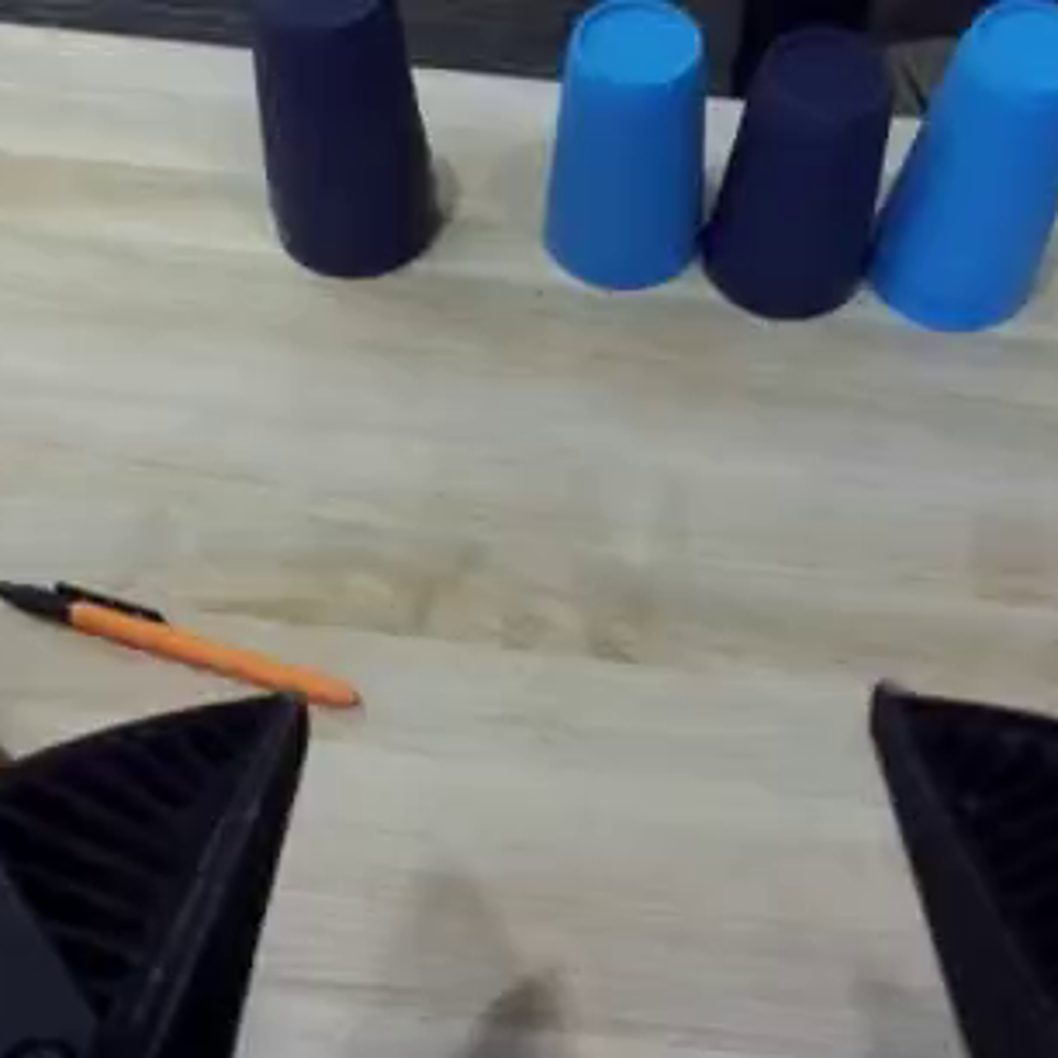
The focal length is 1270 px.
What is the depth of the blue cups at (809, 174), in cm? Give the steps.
Real span ≈ 6.0 cm
Endpoints: (733, 152), (876, 195)
Span in pixels = √((876 - 733)² + (195 - 152)²) = 149 px
Depth = focal length · real span / span in pixels = 1270 · 6.0 / 149 = 51.1 cm
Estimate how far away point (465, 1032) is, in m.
0.420
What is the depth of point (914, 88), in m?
1.730
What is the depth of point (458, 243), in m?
0.580
